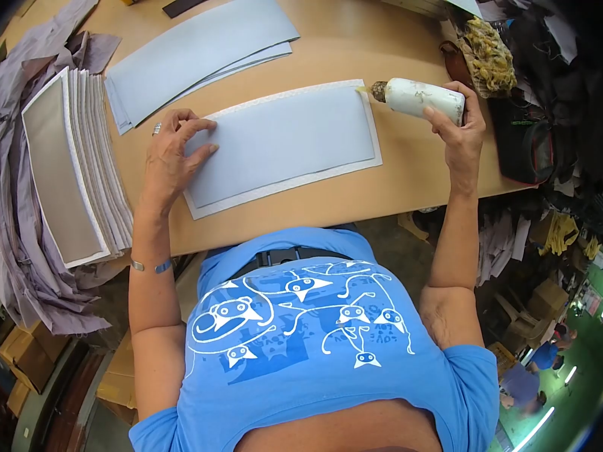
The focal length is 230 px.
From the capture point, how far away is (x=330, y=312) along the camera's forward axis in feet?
0.62

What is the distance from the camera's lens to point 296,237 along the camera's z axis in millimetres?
297

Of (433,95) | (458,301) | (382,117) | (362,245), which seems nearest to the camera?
(433,95)

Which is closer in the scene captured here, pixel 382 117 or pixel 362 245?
pixel 382 117

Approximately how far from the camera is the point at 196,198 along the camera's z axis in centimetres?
29.5

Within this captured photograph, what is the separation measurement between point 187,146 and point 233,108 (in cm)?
7.7

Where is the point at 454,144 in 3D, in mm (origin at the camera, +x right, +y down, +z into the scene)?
(167, -90, 200)

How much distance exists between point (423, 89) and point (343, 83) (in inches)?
4.47

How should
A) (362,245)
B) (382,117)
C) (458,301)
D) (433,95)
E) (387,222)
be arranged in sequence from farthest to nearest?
(387,222) → (362,245) → (382,117) → (458,301) → (433,95)

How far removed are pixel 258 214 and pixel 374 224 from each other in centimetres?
102.6

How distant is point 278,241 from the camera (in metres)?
0.29

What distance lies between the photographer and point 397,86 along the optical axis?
217 millimetres

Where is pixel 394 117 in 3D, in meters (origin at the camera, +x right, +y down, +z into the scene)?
(0.137, -0.160, 0.293)

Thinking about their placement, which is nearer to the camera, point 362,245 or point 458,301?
point 458,301

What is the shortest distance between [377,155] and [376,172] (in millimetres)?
26

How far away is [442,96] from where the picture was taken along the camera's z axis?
18.8 cm

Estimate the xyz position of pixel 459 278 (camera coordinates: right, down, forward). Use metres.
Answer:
(0.224, 0.071, 0.264)

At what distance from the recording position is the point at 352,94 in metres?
0.28

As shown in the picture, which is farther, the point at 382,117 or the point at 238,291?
the point at 382,117

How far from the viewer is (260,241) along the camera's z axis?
0.30m

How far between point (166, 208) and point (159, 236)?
3.4cm

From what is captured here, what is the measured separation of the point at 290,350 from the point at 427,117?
0.889 ft

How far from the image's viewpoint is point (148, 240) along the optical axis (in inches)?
8.59
